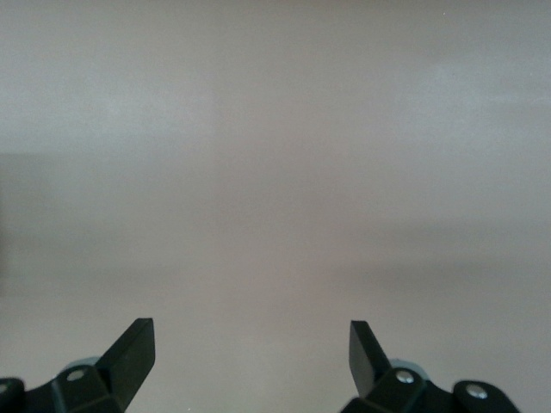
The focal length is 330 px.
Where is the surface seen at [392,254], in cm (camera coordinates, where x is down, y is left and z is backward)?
(7.9, -19.4, -56.4)

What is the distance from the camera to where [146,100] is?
52.9 cm

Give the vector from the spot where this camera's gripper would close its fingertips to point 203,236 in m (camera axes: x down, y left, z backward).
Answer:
(-0.012, 0.114, -0.397)

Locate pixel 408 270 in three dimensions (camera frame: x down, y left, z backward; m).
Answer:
(0.108, -0.224, -0.569)

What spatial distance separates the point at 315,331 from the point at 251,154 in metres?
0.327

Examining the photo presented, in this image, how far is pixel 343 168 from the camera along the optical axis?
1.785 ft

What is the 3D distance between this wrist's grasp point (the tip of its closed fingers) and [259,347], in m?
0.466

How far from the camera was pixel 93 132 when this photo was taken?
53.6cm

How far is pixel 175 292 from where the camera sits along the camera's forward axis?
0.575 meters

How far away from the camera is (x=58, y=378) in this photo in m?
0.104

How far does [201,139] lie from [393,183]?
32.1 cm

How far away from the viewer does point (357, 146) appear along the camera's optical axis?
1.768 ft

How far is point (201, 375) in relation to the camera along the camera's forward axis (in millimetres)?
598

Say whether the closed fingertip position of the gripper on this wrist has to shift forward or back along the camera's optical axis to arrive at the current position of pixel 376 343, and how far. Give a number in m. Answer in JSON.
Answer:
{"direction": "back", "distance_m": 0.040}

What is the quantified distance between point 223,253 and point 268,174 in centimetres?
15.4

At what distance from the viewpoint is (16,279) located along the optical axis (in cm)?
57.2

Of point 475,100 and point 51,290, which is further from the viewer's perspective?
point 51,290

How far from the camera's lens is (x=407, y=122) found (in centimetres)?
53.3

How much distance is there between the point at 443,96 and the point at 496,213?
215 millimetres

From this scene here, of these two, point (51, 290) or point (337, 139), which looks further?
point (51, 290)

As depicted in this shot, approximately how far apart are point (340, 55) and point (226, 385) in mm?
597

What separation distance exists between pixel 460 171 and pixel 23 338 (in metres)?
0.808

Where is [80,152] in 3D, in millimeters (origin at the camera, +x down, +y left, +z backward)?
(-90, 323, -541)

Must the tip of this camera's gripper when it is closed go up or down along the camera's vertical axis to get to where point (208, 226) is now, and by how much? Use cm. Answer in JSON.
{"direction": "up", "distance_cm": 2.8}

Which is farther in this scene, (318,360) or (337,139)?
(318,360)
